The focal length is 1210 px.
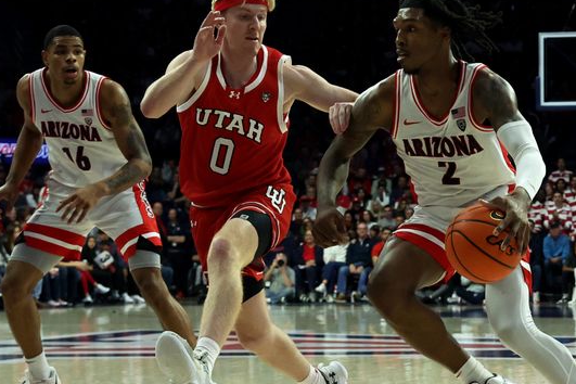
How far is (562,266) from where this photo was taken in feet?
57.1

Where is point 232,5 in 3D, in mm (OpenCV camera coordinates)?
(-247, -833, 5461)

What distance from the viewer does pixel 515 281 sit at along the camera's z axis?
15.3ft

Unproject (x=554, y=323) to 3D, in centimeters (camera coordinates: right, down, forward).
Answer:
(284, 140, 1281)

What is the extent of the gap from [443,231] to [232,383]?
2.94 metres

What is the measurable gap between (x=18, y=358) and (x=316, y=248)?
31.1ft

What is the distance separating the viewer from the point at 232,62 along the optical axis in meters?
5.58

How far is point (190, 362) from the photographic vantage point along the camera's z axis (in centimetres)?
436

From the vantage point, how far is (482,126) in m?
4.79

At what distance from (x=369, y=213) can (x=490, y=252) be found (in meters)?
13.8

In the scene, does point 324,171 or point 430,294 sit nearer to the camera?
point 324,171

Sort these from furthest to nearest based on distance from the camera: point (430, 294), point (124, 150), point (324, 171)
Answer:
point (430, 294)
point (124, 150)
point (324, 171)

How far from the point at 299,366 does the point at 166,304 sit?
0.95 meters

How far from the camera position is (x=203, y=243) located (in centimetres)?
559

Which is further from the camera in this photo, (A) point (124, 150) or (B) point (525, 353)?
(A) point (124, 150)

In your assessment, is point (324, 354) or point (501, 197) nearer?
point (501, 197)

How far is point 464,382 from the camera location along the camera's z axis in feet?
15.9

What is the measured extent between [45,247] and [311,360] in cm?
303

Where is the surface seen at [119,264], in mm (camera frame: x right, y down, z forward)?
(-2550, 1096, 18528)

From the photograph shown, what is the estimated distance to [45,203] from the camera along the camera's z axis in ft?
21.6

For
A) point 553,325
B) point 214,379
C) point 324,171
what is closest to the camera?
point 324,171

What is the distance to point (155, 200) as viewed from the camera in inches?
792

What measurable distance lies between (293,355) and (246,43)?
4.69ft
